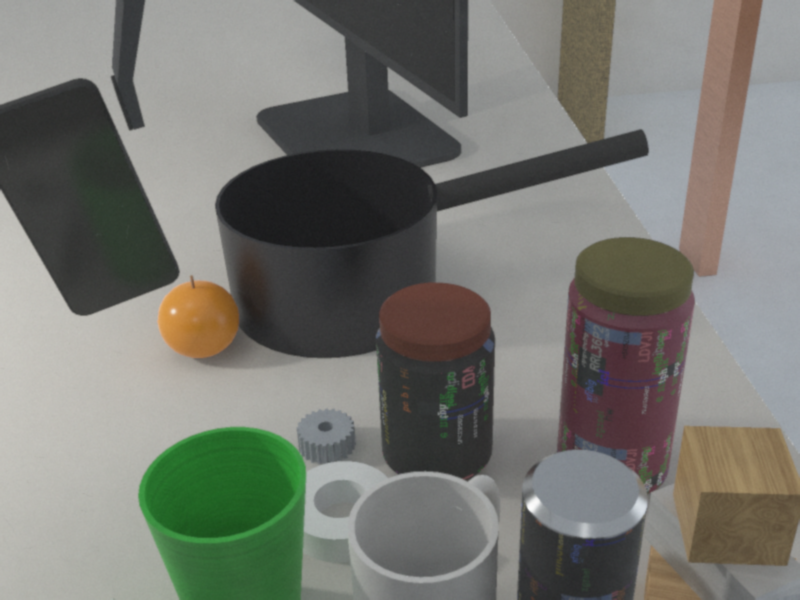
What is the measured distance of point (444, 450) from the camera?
0.59 metres

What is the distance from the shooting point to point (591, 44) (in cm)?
285.0

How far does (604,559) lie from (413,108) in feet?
2.58

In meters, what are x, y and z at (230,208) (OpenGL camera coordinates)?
(-0.135, 0.073, -0.773)

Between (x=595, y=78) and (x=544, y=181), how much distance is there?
2.21 metres

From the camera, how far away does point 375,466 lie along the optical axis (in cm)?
62.6

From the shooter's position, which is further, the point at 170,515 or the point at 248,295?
the point at 248,295

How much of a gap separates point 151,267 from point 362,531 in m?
0.22

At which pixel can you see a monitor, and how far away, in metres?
(406, 49), 0.883 metres

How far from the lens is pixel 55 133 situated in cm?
50.6

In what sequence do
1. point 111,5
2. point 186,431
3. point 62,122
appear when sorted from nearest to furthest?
1. point 62,122
2. point 186,431
3. point 111,5

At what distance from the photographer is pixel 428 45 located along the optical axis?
2.754 feet

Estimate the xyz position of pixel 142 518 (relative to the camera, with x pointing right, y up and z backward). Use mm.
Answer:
(-157, -133, -594)

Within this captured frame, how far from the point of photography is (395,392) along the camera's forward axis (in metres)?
0.57

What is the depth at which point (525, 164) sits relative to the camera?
75.1cm

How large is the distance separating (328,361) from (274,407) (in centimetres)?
6.3

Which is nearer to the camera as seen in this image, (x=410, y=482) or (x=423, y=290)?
(x=410, y=482)

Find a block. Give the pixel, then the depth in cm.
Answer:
[737, 495], 43.6 cm

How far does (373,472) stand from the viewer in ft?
1.95
